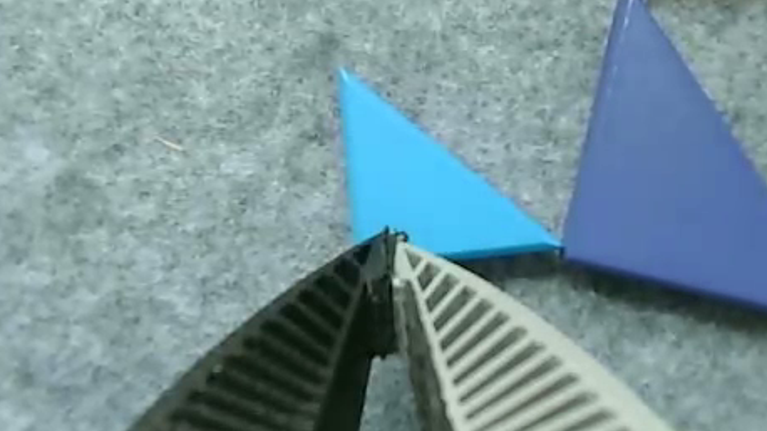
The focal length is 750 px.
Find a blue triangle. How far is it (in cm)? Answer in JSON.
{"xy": [674, 210], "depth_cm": 12.2}
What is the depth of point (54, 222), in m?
0.139
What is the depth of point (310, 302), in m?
0.109
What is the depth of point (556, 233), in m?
0.133
